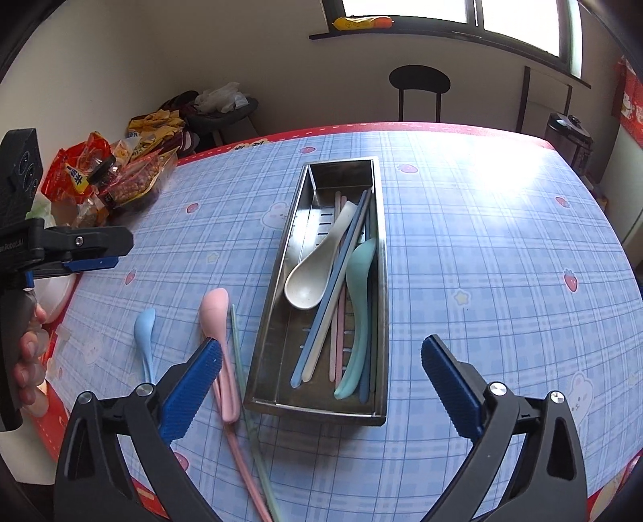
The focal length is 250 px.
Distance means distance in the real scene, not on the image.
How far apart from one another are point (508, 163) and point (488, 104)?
0.977 metres

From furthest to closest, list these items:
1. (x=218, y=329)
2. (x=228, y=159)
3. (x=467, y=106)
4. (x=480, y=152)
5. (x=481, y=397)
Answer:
1. (x=467, y=106)
2. (x=228, y=159)
3. (x=480, y=152)
4. (x=218, y=329)
5. (x=481, y=397)

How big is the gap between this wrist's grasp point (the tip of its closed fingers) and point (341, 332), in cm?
7.9

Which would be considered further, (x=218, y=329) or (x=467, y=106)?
(x=467, y=106)

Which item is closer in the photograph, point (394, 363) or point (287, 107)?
point (394, 363)

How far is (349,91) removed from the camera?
0.926 meters

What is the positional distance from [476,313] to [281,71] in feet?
3.935

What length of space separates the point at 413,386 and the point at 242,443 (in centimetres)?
15.1

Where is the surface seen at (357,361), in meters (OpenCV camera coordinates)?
(0.028, 0.072, 0.176)

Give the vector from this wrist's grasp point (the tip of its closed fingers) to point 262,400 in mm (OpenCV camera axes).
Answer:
(-44, 63, 32)

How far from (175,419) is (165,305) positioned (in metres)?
0.251

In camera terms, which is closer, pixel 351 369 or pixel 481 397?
pixel 481 397

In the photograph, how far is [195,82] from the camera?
34.46 inches

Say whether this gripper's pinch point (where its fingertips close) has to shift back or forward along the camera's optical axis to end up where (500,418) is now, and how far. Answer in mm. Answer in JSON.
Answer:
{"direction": "back", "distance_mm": 82}

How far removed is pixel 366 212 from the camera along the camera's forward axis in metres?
0.271

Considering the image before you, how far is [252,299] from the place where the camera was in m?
0.248

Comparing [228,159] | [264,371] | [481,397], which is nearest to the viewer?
[481,397]

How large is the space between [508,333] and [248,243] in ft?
0.991

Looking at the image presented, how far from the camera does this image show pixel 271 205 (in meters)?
0.330

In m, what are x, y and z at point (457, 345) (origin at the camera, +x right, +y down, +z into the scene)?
(0.117, 0.067, 0.179)

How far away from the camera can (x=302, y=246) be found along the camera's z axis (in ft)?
0.875

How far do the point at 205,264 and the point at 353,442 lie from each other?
259 mm

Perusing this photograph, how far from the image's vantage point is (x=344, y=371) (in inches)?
7.40

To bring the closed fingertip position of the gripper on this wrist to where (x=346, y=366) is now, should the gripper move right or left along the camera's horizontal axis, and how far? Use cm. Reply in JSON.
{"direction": "right", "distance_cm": 2.1}

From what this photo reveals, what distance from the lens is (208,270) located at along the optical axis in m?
0.284

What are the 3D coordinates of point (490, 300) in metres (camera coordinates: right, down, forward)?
(0.162, 0.032, 0.193)

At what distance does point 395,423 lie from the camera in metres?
0.156
